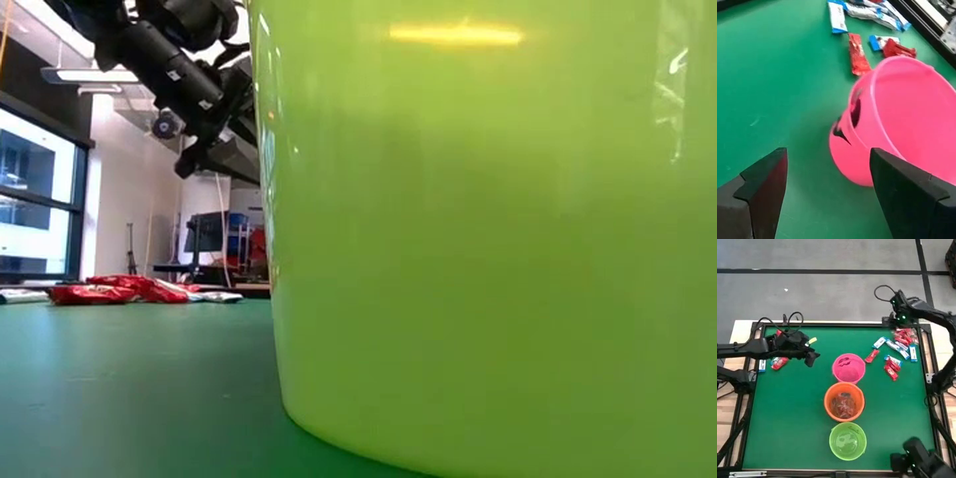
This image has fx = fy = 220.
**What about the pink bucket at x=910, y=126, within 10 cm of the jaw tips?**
No

